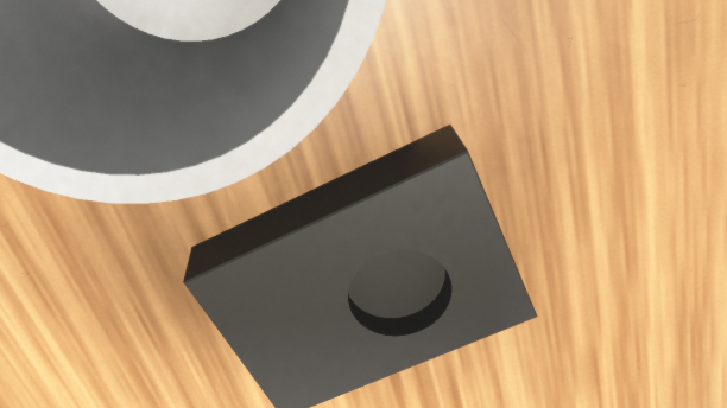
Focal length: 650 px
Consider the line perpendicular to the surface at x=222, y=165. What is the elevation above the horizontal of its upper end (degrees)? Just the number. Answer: 90
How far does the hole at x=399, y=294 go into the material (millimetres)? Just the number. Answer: 9
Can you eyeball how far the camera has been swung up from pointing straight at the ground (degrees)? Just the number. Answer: 28
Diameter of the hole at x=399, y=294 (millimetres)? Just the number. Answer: 29
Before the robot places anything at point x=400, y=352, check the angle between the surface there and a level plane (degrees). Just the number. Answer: 0
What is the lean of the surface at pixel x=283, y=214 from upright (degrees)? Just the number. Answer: 0
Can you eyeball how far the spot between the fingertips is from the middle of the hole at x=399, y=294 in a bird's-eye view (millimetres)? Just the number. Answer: 21
